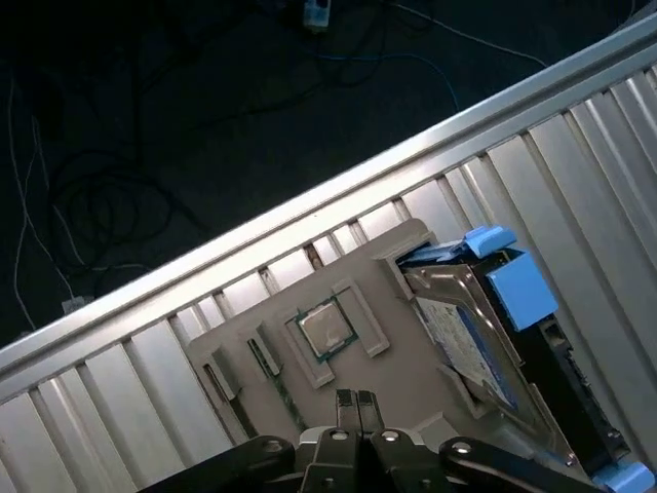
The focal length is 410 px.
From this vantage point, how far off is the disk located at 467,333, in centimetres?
Approx. 21.1 centimetres
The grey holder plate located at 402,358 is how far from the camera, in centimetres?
Approx. 31.2 centimetres
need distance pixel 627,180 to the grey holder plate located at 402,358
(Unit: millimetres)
Approx. 238 millimetres
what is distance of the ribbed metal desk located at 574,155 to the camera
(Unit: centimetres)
Approx. 33.1 centimetres
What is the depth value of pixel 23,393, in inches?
Approx. 12.1 inches
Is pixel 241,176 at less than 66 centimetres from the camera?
Nope
